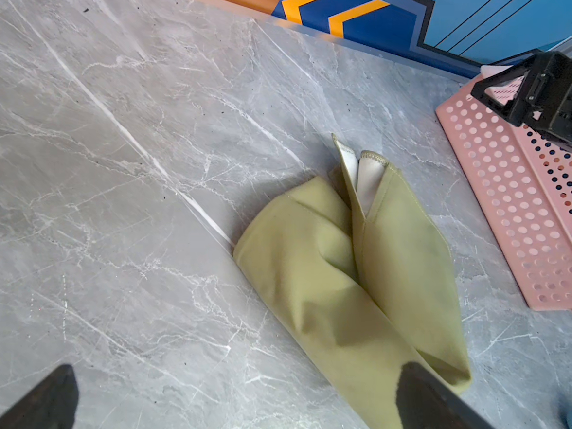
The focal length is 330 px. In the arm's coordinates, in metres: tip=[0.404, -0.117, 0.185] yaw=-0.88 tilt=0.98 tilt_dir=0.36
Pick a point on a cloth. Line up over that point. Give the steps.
Cloth: at (341, 289)
Where the gripper would land: (139, 367)
Offset right in the picture ≈ 0.155 m
Offset up in the picture ≈ 0.055 m
Picture right, in the arm's axes = (cos(yaw), sin(yaw)) = (cos(-0.88), sin(-0.88)) = (0.637, -0.771)
Picture up, in the arm's axes = (-sin(yaw), cos(yaw)) = (0.771, 0.637)
Move = offset right × picture right + offset up × picture up = 0.155 × (0.637, -0.771) + 0.055 × (0.771, 0.637) = (0.141, -0.084) m
Goal = tip + move = (0.404, -0.117) + (0.141, -0.084) = (0.545, -0.201) m
Distance to move = √(0.141² + (-0.084)²) = 0.164 m
Lined up already (within 0.02 m)? 0.164 ≥ 0.02, so no
